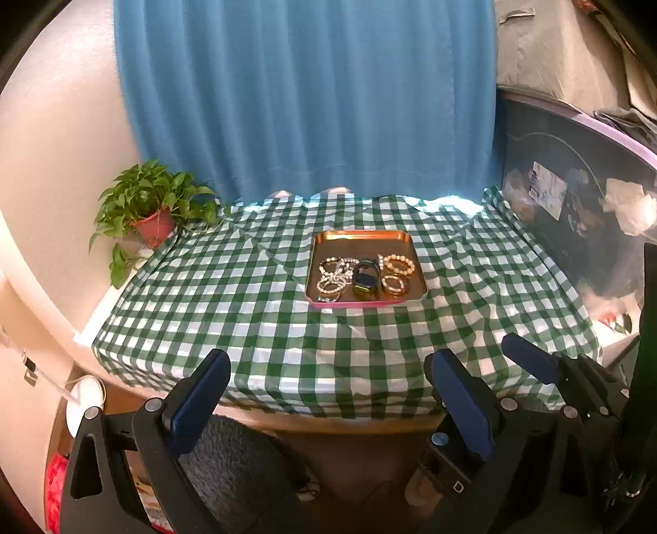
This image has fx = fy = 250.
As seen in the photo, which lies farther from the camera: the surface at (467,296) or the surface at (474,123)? the surface at (474,123)
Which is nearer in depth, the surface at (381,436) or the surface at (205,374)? the surface at (205,374)
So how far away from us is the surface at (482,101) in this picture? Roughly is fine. about 497 millimeters
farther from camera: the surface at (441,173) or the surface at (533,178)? the surface at (441,173)
